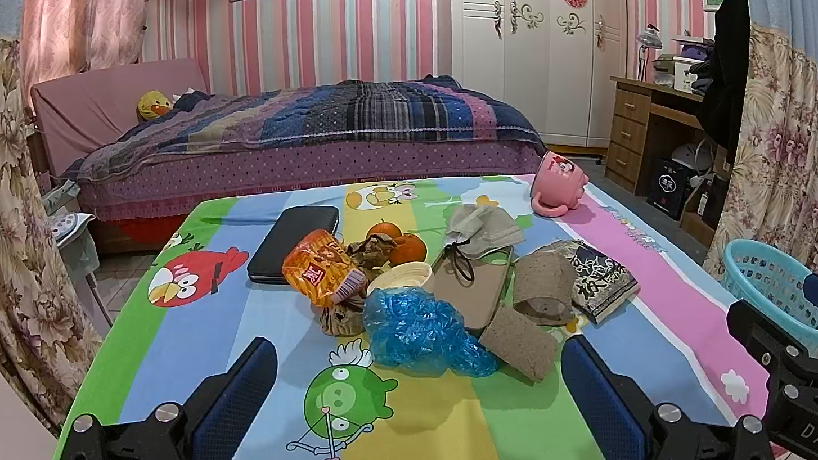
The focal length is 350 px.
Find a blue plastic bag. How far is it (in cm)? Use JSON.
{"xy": [415, 330], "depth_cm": 22.5}
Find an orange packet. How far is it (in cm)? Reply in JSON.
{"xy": [318, 267], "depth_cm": 26.5}
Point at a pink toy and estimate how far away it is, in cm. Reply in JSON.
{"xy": [558, 185], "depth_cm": 46.1}
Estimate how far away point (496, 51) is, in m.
2.25
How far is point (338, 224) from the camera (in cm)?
44.9
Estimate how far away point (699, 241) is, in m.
1.38
